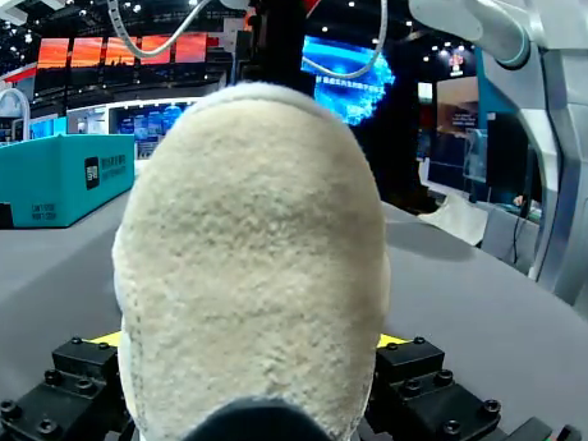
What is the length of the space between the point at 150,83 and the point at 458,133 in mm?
5600

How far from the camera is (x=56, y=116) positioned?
3.555 metres

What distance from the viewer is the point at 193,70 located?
4.421 m

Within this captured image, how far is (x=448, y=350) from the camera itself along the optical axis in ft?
0.476

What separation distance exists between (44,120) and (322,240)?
20.773ft

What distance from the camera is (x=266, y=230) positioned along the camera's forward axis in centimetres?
5.0

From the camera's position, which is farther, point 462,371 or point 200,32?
point 200,32

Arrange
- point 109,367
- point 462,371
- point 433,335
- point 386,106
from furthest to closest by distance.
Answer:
point 386,106 > point 433,335 > point 462,371 > point 109,367

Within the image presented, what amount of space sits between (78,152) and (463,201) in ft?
7.264

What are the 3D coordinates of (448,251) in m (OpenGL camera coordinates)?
(0.212, -0.039, -0.326)

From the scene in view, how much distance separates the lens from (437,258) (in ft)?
0.984

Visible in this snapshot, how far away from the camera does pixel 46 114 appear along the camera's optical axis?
3429 millimetres

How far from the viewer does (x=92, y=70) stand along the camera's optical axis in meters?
3.621

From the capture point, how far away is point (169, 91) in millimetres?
4388

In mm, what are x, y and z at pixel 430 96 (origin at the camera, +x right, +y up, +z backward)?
(2530, 2236, -4106)

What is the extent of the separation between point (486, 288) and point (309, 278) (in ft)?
0.908

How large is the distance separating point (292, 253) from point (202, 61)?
18.473ft

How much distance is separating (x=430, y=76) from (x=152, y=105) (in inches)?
208.46

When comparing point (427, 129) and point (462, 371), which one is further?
point (427, 129)

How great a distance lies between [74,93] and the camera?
3.604 m

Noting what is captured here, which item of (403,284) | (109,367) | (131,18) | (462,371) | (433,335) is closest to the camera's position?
(109,367)

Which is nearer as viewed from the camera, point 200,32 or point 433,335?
point 433,335

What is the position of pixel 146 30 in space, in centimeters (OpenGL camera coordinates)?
(-265.7, 372.6, -364.6)
